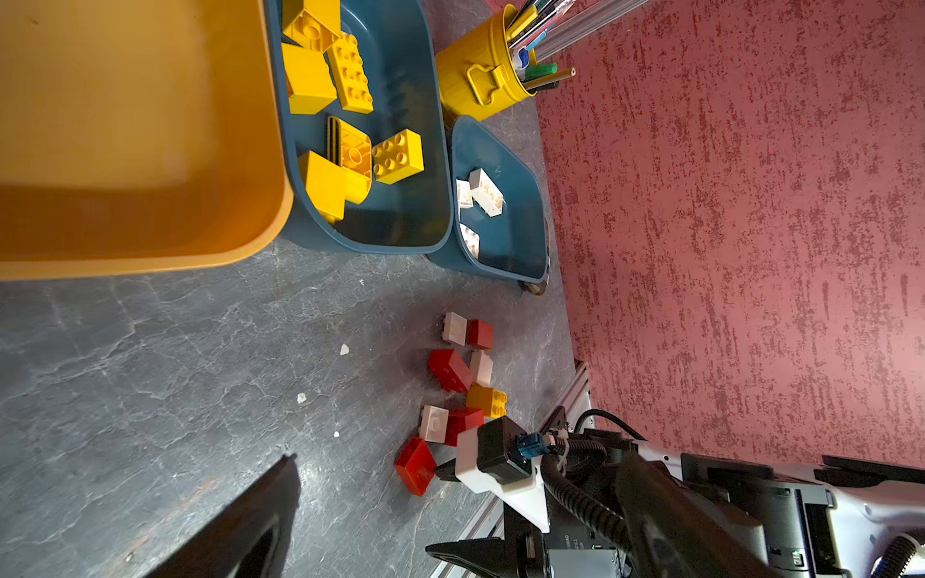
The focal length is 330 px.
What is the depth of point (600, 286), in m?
0.796
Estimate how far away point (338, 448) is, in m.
0.267
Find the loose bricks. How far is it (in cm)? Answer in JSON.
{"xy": [454, 372], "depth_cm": 35.1}
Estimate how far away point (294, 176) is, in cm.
18.5
